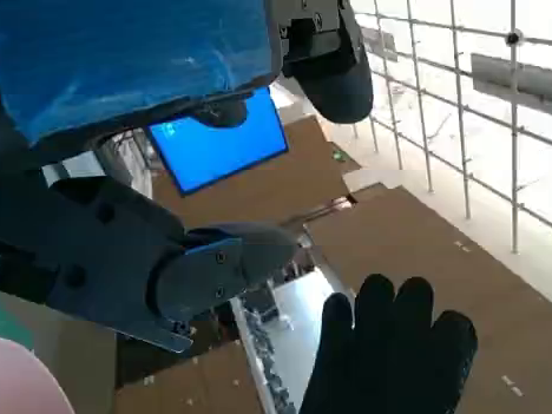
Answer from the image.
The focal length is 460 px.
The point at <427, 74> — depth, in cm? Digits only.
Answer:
409.3
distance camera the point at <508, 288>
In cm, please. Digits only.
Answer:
256.2
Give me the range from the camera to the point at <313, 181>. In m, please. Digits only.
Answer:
2.935
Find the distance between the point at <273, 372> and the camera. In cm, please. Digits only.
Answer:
262.7
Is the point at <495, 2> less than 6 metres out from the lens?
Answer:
yes
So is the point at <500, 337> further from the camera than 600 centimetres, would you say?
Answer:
no
